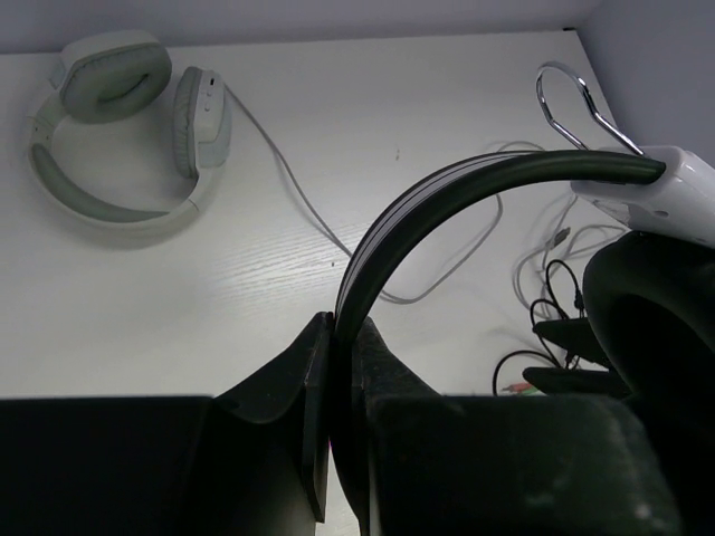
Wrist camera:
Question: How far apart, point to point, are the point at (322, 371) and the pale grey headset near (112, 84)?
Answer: approx. 46.6 cm

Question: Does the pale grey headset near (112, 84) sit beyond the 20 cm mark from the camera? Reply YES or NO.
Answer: YES

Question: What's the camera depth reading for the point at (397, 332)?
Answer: approx. 54.6 cm

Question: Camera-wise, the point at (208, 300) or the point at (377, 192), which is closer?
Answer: the point at (208, 300)

